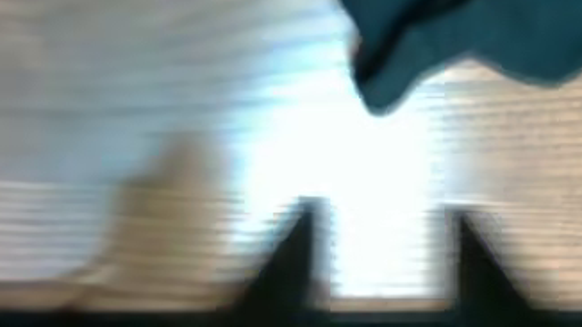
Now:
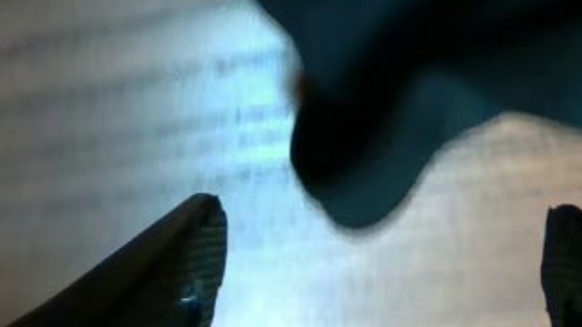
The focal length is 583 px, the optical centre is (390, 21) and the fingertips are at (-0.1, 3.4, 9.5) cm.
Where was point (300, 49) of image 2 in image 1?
[359, 28]
